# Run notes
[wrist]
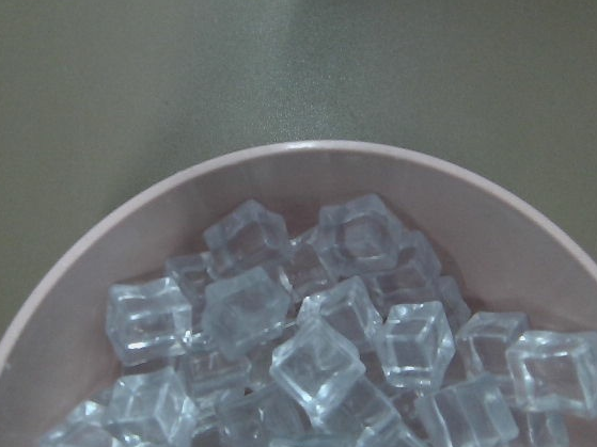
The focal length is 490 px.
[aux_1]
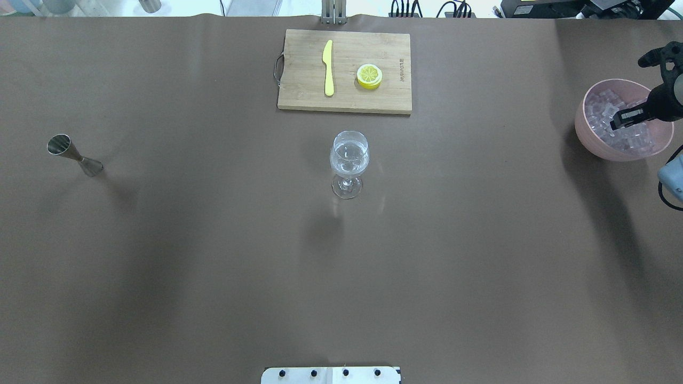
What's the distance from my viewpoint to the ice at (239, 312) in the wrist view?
approx. 17.3 centimetres

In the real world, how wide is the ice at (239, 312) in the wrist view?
approx. 3.2 centimetres

